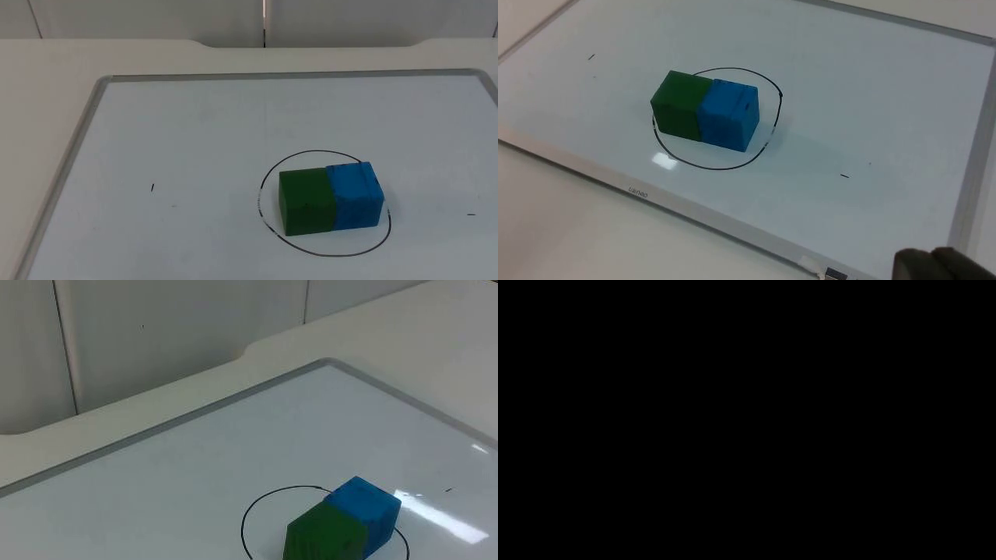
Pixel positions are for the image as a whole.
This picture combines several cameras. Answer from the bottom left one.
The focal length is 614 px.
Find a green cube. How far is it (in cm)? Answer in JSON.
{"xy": [321, 546], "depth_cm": 50.1}
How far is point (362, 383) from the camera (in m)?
0.794
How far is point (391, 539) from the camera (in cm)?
57.0
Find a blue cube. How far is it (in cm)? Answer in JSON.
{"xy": [367, 508], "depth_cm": 52.8}
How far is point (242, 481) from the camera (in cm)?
64.5
